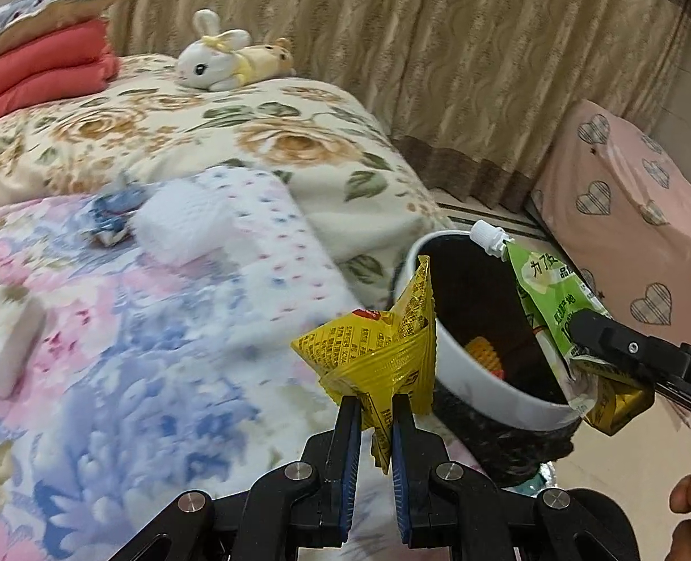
Is it pixel [341, 64] or the quilt @ [121, 341] that's farther from the camera? Answer in a sentence. Between pixel [341, 64] and the quilt @ [121, 341], the one lying at greater depth is pixel [341, 64].
Is it the bin @ [507, 392] or pixel [338, 525] that's farther from the camera? Answer in a sentence. Between the bin @ [507, 392] and pixel [338, 525], the one lying at greater depth is the bin @ [507, 392].
Is it pixel [226, 286] or pixel [616, 121] that's farther from the camera? Answer in a sentence. Between pixel [226, 286] and pixel [616, 121], the one lying at greater depth is pixel [616, 121].
Is it pixel [264, 138] or pixel [598, 131] that's farther from the camera? Answer in a sentence. Between pixel [264, 138] and pixel [598, 131], the one lying at greater depth is pixel [598, 131].
